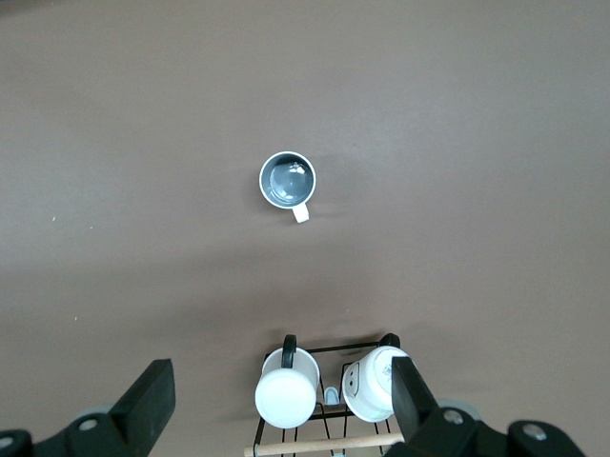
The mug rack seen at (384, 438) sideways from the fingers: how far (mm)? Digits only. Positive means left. -121
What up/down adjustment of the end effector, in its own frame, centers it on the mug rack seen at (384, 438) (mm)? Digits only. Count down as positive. 268
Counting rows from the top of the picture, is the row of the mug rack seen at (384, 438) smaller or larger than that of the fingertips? larger
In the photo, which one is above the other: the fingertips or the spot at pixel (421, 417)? the fingertips
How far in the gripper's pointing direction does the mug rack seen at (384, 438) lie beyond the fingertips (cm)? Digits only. 31
